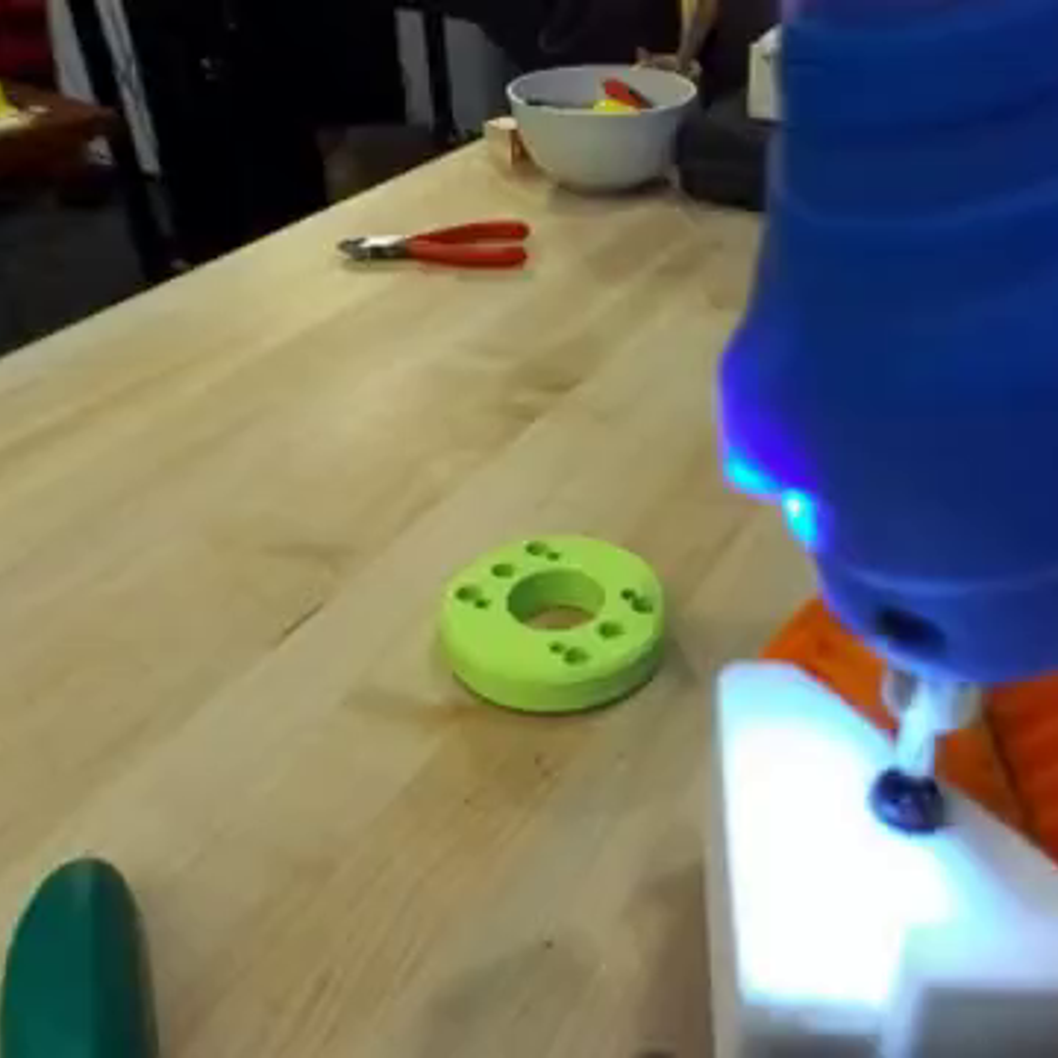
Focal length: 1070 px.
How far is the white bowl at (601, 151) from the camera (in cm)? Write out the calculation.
Actual size ~ 12.4 cm
Edges: (518, 127), (677, 127)
Size in the image = 677 - 518 = 159 px
Distance = focal length * actual size / size in the image = 1070 * 12.4 / 159 = 83.4 cm
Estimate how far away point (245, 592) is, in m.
0.453
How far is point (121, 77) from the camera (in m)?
2.599
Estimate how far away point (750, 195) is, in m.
0.832
